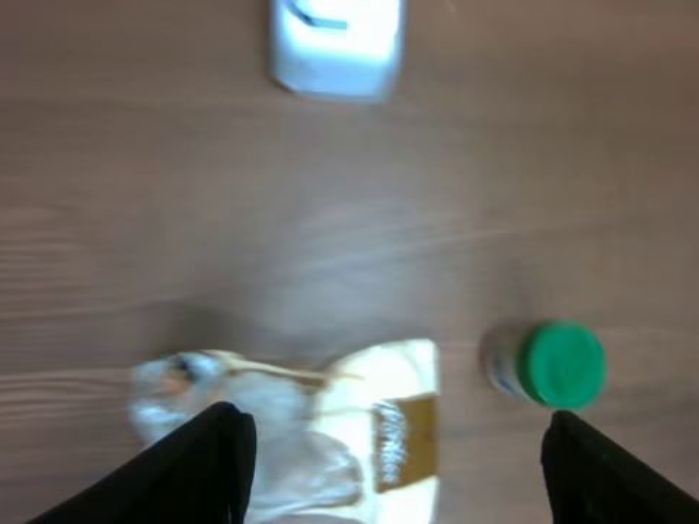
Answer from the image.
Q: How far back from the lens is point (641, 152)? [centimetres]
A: 48 cm
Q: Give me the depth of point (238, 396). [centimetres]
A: 35 cm
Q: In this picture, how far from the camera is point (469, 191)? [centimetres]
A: 44 cm
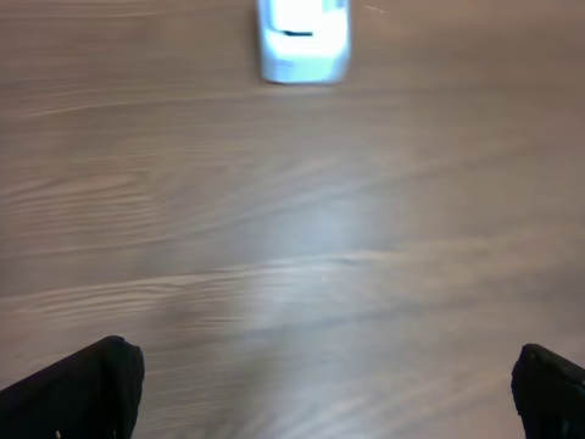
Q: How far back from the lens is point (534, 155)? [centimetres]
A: 53 cm
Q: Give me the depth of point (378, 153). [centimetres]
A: 51 cm
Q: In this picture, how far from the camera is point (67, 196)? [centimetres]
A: 46 cm
